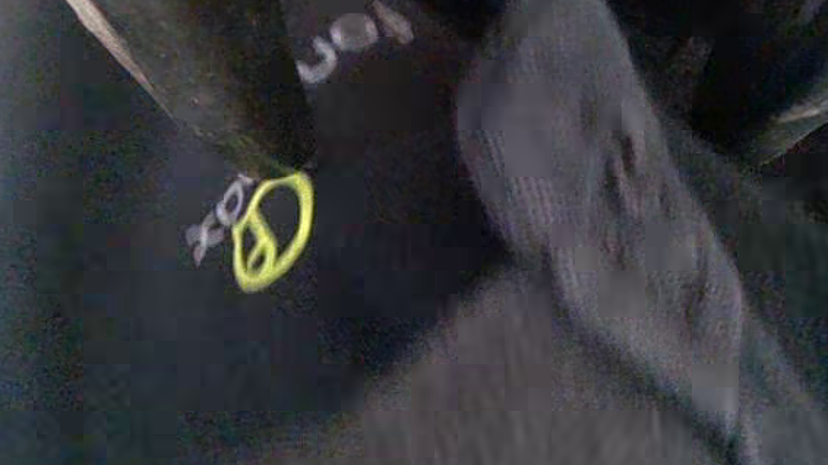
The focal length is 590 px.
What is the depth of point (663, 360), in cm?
6.4
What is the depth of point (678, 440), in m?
0.063
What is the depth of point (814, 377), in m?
0.074
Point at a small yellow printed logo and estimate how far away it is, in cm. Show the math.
Location: (258, 269)
Edge pixels: (238, 286), (306, 176)
Apparent size = sqrt((306 - 238)^2 + (286 - 176)^2) = 129 px
Real size: about 2.4 cm
Distance from the camera = focal length * real size / apparent size = 590 * 2.4 / 129 = 11.0 cm
